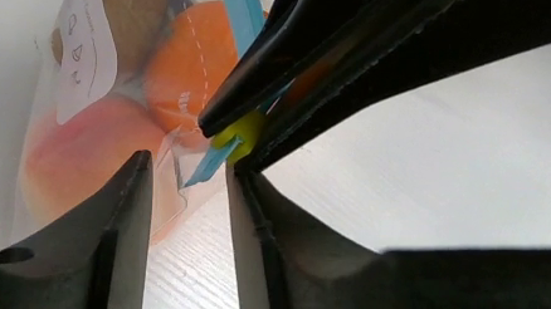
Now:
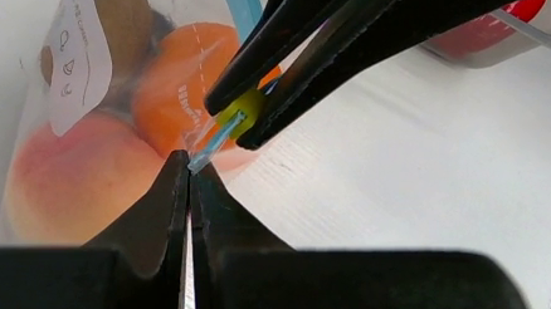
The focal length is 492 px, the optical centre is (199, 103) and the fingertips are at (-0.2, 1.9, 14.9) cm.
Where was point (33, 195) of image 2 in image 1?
[44, 181]
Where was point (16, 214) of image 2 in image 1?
[30, 197]
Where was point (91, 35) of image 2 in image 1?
[96, 22]
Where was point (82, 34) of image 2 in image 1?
[88, 20]
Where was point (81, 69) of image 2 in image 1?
[88, 56]
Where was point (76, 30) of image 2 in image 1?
[83, 15]
